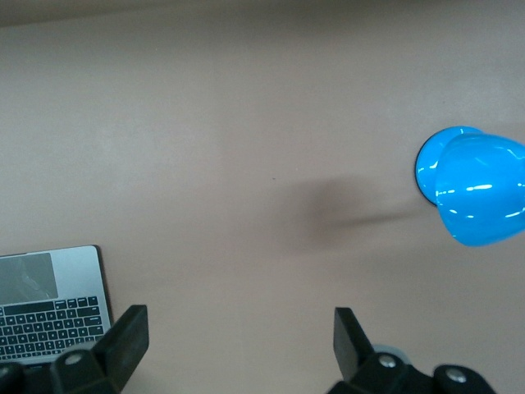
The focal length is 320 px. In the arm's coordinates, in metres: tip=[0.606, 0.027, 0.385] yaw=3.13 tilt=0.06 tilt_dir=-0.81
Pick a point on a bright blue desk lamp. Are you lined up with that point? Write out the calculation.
Bright blue desk lamp: pixel (469, 170)
Going straight down, the gripper lands at: (266, 216)
Error right in the image ≈ 0.205 m
Error up in the image ≈ 0.074 m
Image right, in the arm's axes = (cos(yaw), sin(yaw)) = (cos(3.13), sin(3.13)) = (-1.000, 0.012)
Image up, in the arm's axes = (-sin(yaw), cos(yaw)) = (-0.012, -1.000)
Move = error right × image right + error up × image up = 0.205 × (-1.000, 0.012) + 0.074 × (-0.012, -1.000) = (-0.206, -0.072) m
Goal = tip + move = (0.606, 0.027) + (-0.206, -0.072) = (0.400, -0.045) m
Length of the move = √((-0.206)² + (-0.072)²) = 0.218 m
Lined up (within 0.02 m)? 0.218 ≥ 0.02, so no
